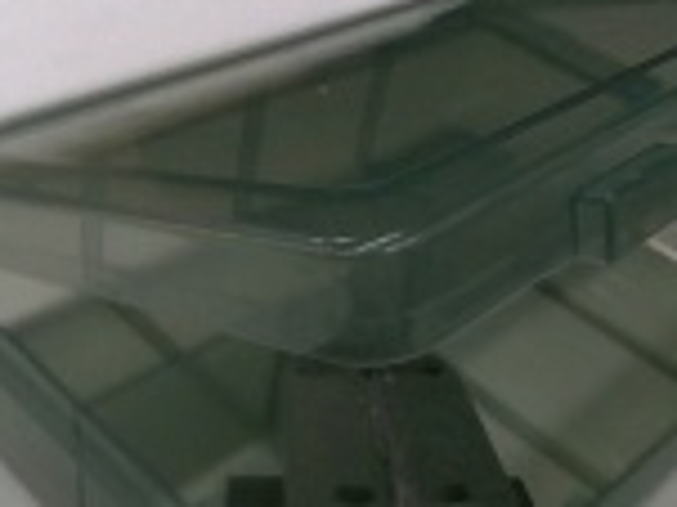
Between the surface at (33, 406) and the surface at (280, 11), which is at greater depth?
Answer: surface at (280, 11)
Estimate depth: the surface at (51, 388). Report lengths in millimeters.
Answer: 155
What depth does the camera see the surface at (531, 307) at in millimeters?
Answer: 255
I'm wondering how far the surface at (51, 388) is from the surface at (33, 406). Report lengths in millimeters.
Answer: 7
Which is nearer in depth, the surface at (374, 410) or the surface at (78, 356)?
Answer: surface at (374, 410)
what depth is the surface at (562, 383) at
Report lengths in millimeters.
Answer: 235
